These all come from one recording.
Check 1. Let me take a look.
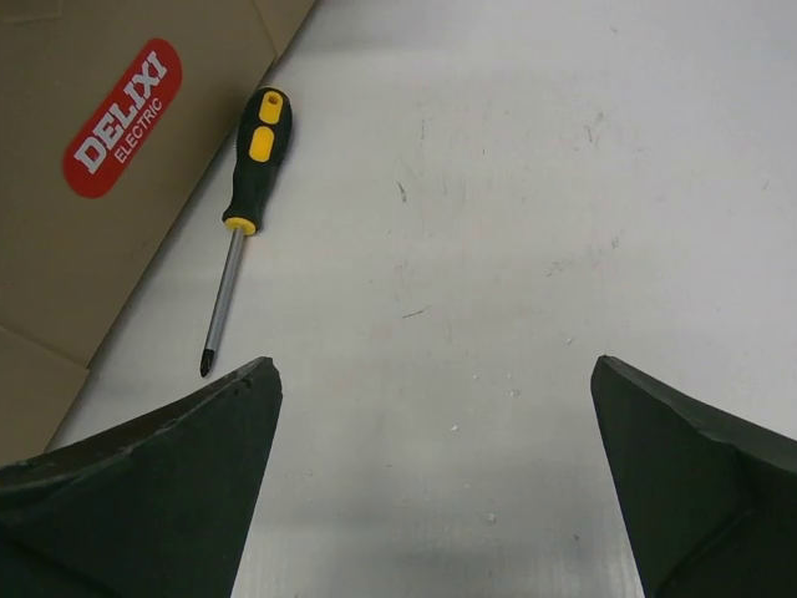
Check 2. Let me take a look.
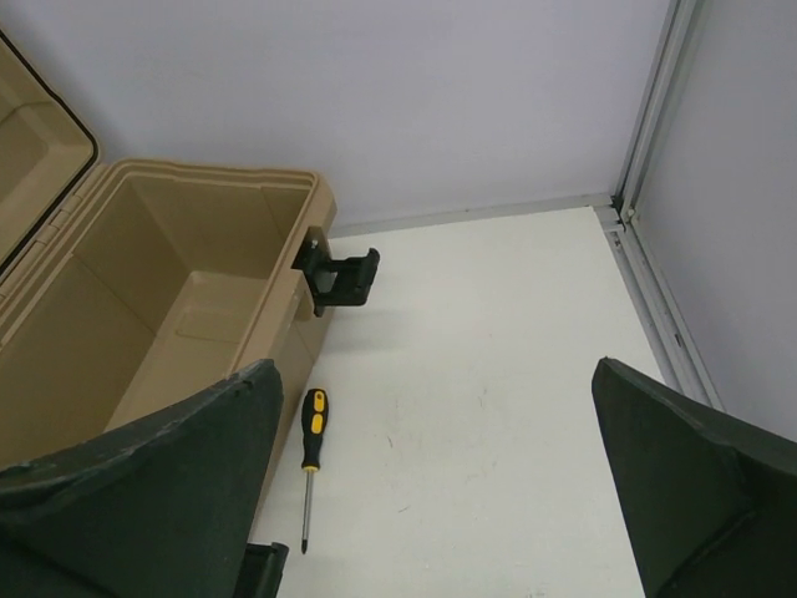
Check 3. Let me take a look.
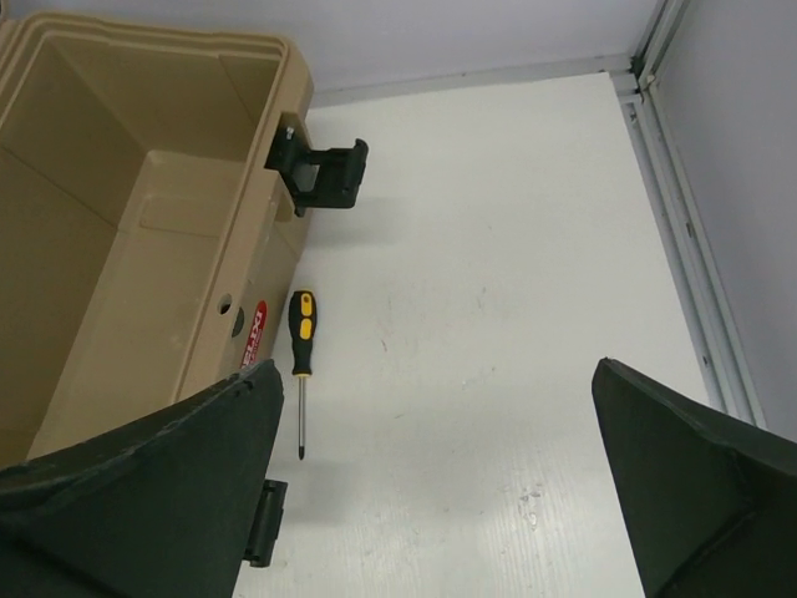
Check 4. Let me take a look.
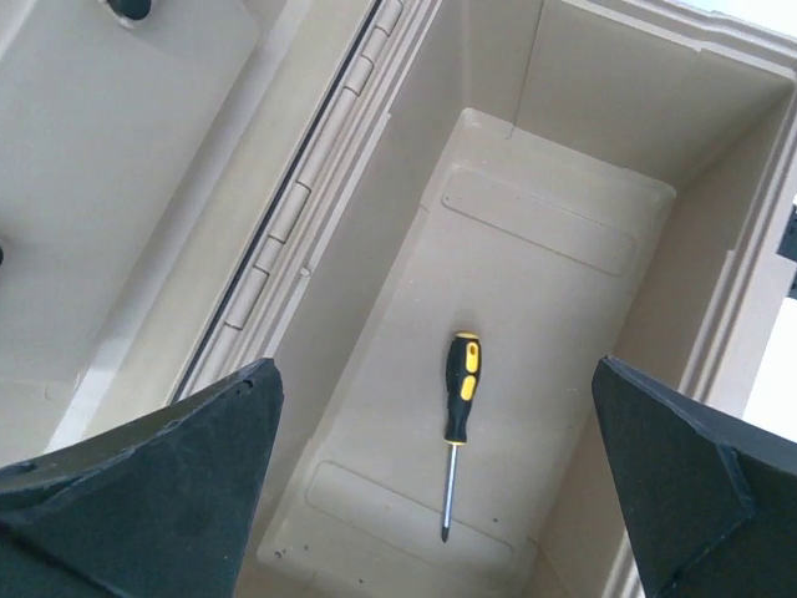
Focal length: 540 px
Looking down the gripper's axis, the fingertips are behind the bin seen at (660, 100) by 24.7 cm.
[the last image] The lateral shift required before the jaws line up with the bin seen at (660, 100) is 14.5 cm to the right.
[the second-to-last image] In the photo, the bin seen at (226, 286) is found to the left of the gripper.
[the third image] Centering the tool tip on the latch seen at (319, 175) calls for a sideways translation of 9.7 cm to the left.
